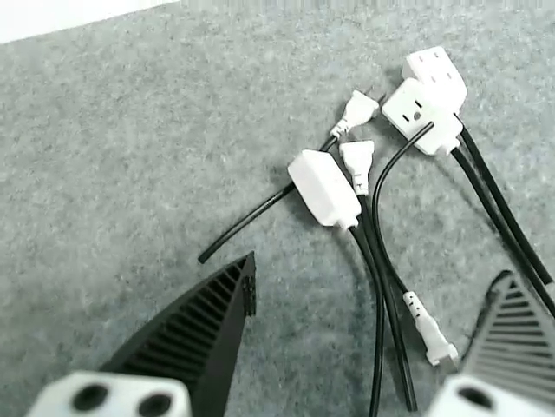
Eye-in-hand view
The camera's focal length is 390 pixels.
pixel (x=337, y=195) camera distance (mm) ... 241
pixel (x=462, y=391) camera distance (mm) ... 71
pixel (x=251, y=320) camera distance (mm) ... 231
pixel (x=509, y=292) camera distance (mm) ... 101
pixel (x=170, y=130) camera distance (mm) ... 311
